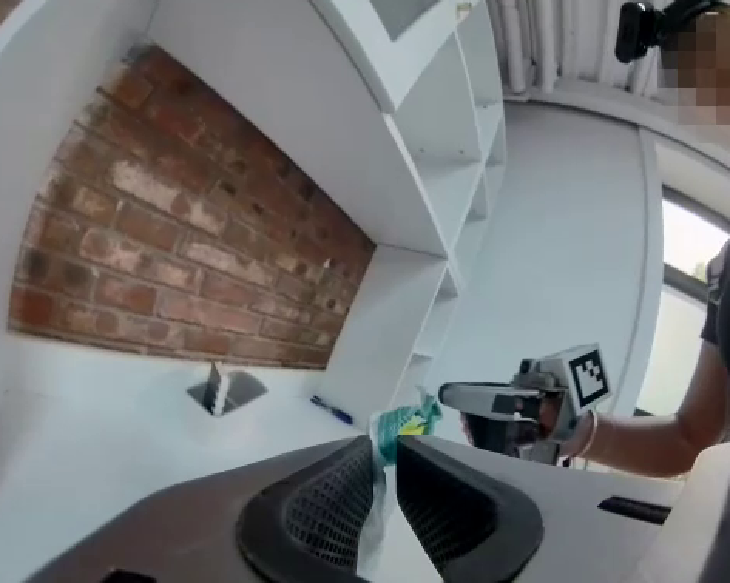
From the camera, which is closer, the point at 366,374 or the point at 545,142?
the point at 366,374

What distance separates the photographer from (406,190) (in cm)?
39.6

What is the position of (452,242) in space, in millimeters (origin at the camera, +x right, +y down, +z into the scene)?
(228, -131, 588)

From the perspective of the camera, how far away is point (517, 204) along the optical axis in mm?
985

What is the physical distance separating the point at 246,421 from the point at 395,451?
1.357ft

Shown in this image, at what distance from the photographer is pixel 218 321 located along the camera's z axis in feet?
1.538

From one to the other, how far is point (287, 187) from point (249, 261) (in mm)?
193

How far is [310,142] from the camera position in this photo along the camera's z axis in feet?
1.202

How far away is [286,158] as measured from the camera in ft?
1.630

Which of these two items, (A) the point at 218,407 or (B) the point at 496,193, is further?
(B) the point at 496,193

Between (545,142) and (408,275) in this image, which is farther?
(545,142)

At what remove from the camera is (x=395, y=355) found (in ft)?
1.898

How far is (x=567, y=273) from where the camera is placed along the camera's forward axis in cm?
79.1

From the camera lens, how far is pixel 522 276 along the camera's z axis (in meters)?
0.876

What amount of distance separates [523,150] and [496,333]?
105.4cm

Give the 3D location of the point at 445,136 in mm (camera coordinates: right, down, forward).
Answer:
(218, -446, 591)

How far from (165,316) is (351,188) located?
0.442 meters

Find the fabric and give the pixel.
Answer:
(400, 426)
